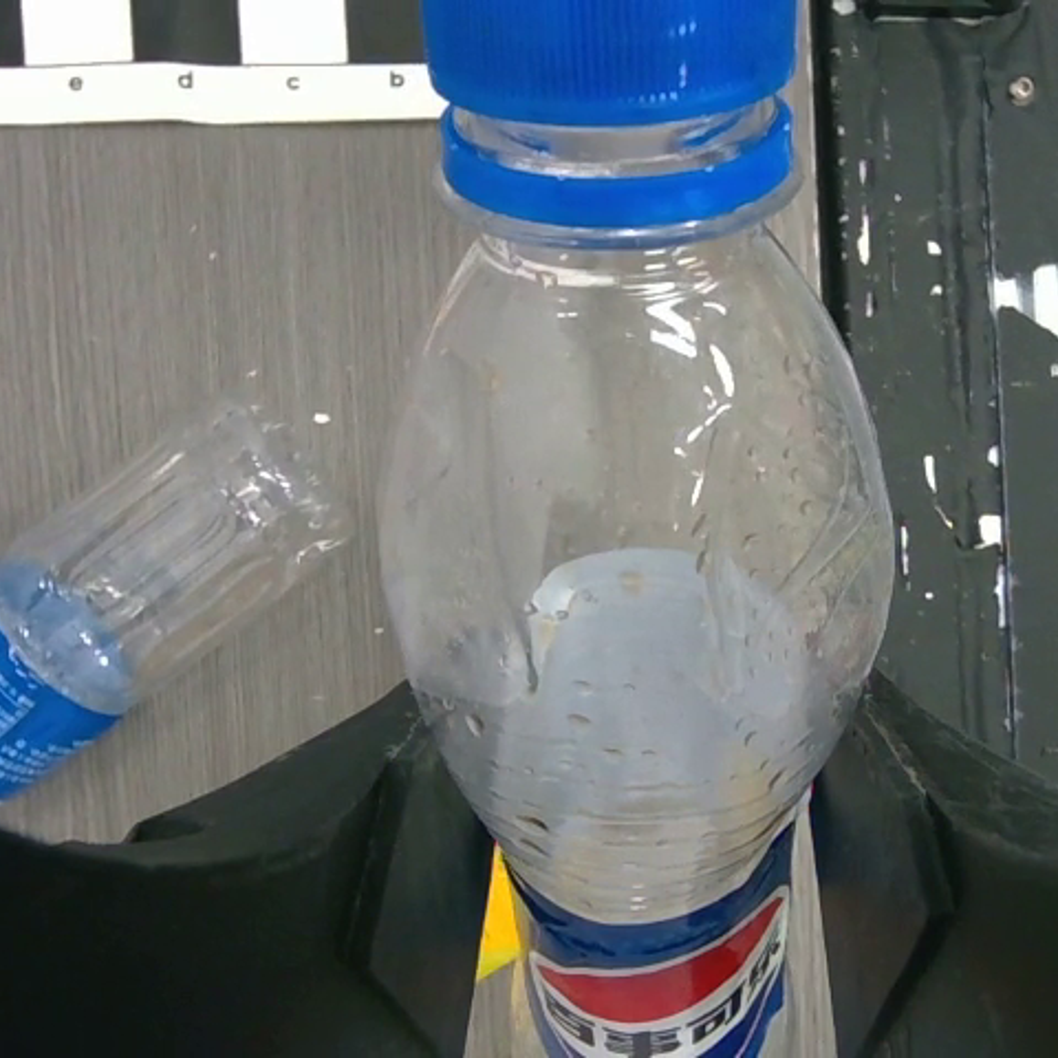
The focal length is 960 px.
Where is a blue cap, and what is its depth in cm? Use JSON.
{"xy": [538, 60], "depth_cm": 6.7}
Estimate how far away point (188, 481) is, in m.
0.288
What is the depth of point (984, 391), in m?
0.380
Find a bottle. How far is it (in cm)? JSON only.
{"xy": [7, 671], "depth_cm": 28.1}
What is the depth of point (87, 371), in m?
0.339
